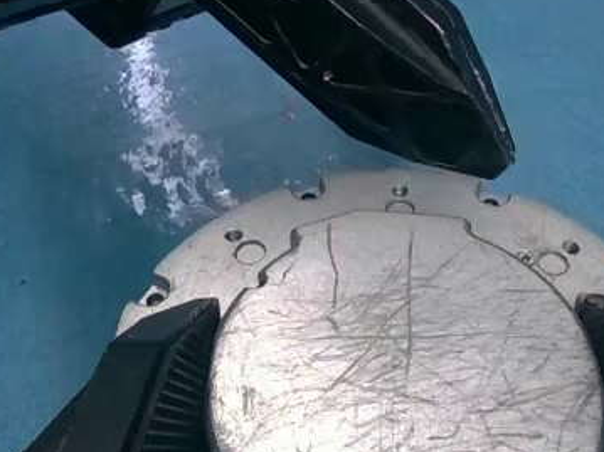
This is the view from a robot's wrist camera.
Of the round scratched silver lid located at (406, 407) and point (340, 215), is the latter farther from the camera? -> Yes.
how much behind point (105, 400) is point (483, 220)
Give it in millimeters. -> 42 millimeters.
Let me know the depth of point (226, 108). Give it in millimeters. -> 204 millimeters.
Estimate depth: point (439, 39). Give it in millimeters. -> 110 millimeters.
What is the distance between the camera and point (564, 232), in millimeters? -> 115 millimeters.
Estimate the distance from the camera to point (340, 214). Give it in millimeters. -> 117 millimeters.
what is distance between point (564, 232) and the round scratched silver lid located at (406, 407)
Give it in millimeters. -> 48 millimeters.
